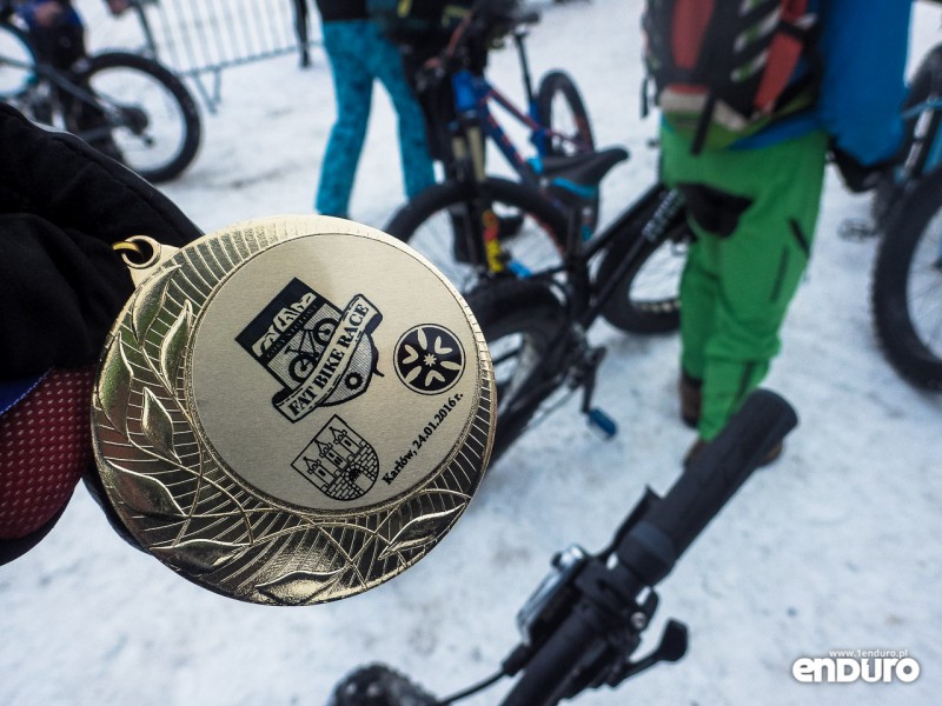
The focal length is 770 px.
Query: Planning a pinch grasp on the handlebar grip at (x=705, y=486): how wide is it? Answer in metres.
Result: 0.026
Query: Along the viewing direction, how far away is the handlebar grip at (x=705, y=486)? Answer in metres.
Result: 0.387
